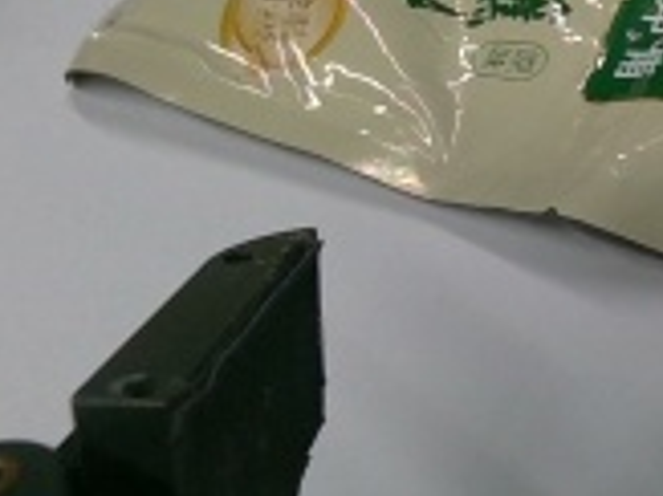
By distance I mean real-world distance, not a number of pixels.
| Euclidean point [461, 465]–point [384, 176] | 0.062 metres |
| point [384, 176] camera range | 0.178 metres |
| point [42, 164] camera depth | 0.221 metres |
